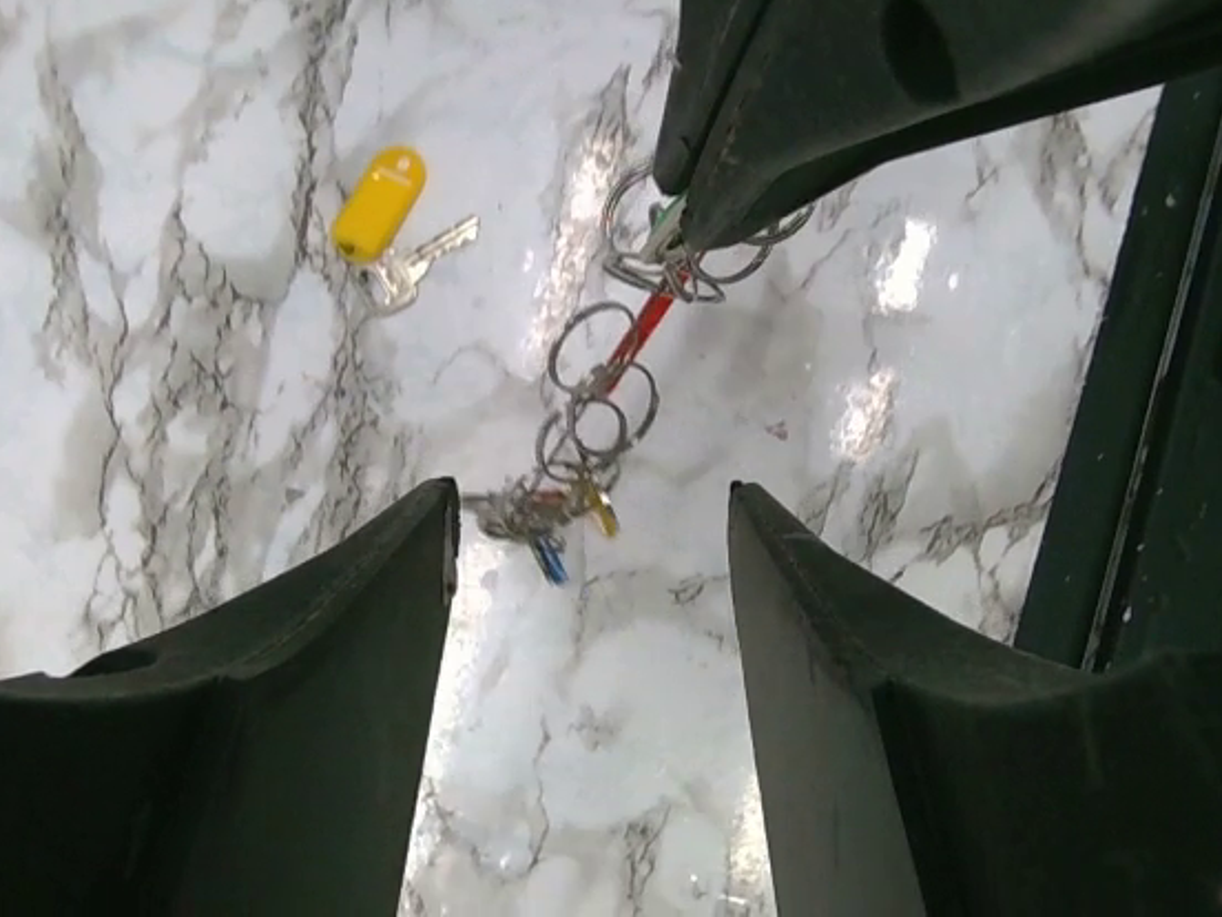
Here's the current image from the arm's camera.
<question>How wide does the yellow key at (x=381, y=202) measure in centimeters?</question>
<answer>2.2 cm</answer>
<question>Report the longest visible dimension of the yellow key at (x=381, y=202). [centimeters]</question>
<answer>4.8 cm</answer>
